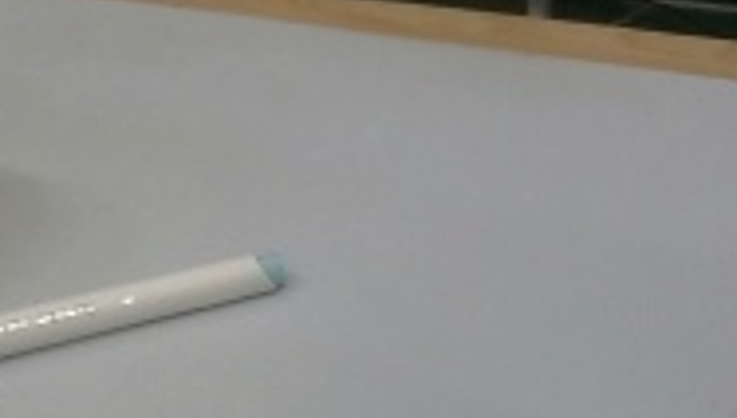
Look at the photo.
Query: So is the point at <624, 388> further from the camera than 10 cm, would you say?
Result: Yes.
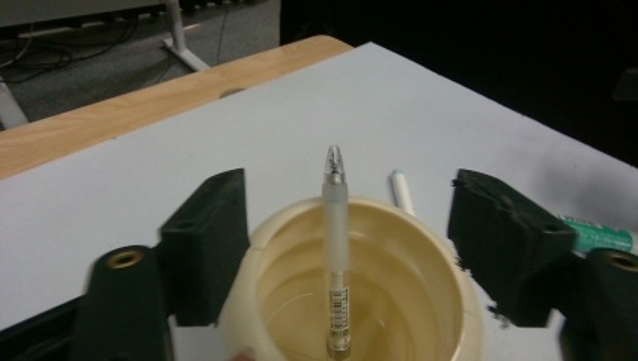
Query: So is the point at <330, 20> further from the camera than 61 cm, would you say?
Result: Yes.
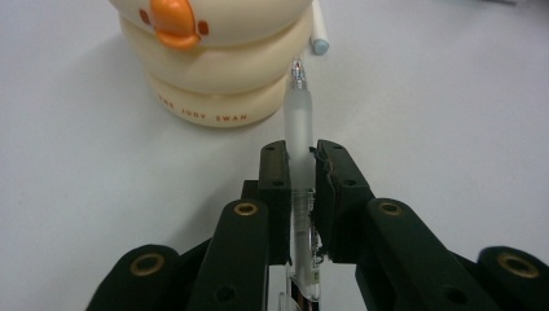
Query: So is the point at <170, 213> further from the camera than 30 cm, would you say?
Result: No.
